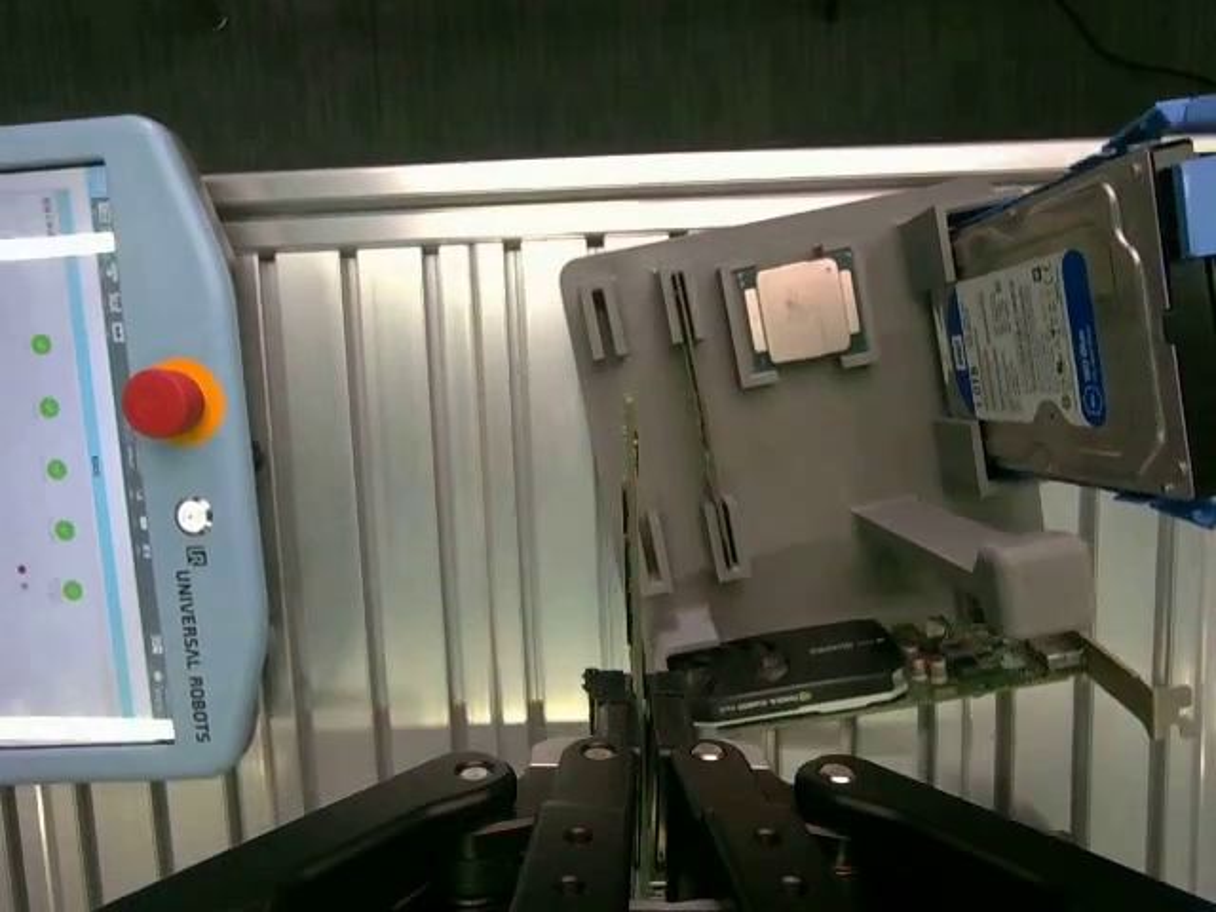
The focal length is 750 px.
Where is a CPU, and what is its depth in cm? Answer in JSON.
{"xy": [802, 314], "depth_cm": 33.7}
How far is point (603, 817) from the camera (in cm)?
8.9
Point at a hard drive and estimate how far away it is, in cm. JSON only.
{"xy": [1064, 342], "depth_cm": 25.1}
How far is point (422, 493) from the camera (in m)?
0.37
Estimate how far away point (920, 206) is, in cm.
34.8
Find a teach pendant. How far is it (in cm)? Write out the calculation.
Pixel: (114, 437)
Edges: (133, 116), (133, 779)
Span in pixels = 779 - 116 = 663 px
Real span: about 29.7 cm
Depth = focal length * real span / span in pixels = 750 * 29.7 / 663 = 33.6 cm
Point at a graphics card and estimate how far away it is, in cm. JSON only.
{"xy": [817, 673], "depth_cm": 29.9}
